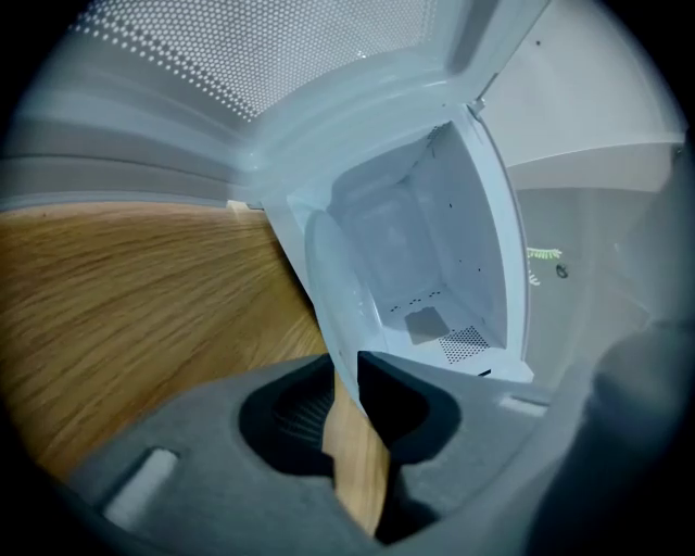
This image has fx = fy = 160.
**the spot at (x=265, y=150) further than 0.2 meters from cam
A) No B) Yes**
A

**Work out how far the spot at (x=492, y=352) is from the camera's viewpoint.
A) 0.25 meters B) 0.17 meters C) 0.12 meters D) 0.08 meters**
B

**Which has the larger distance to the camera, the spot at (x=319, y=151) or the spot at (x=338, y=203)?
A) the spot at (x=338, y=203) B) the spot at (x=319, y=151)**
A

